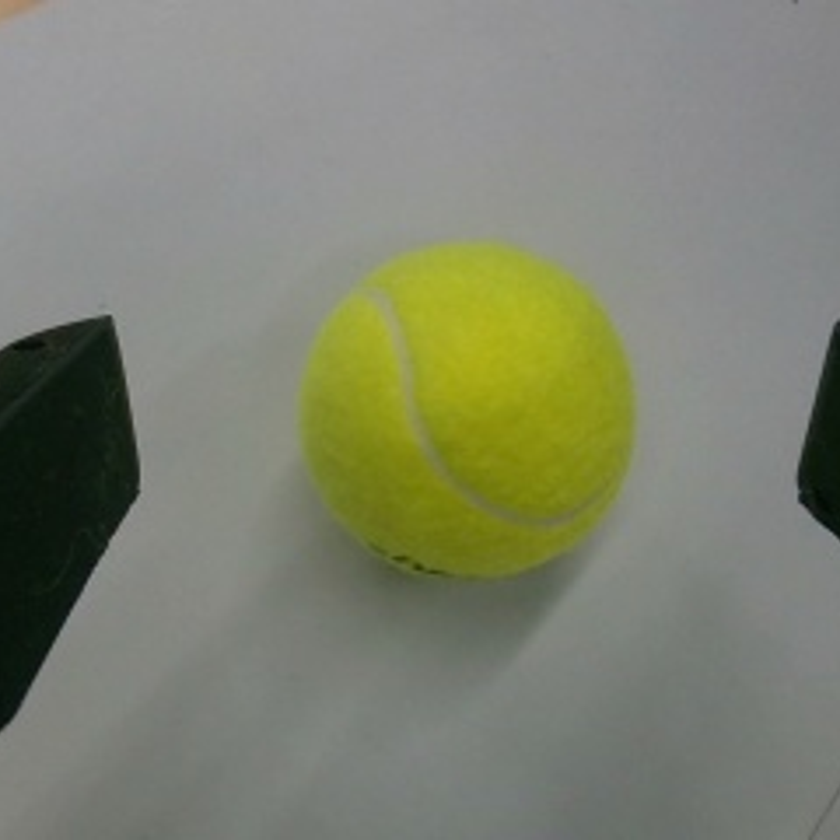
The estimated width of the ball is 62 mm.
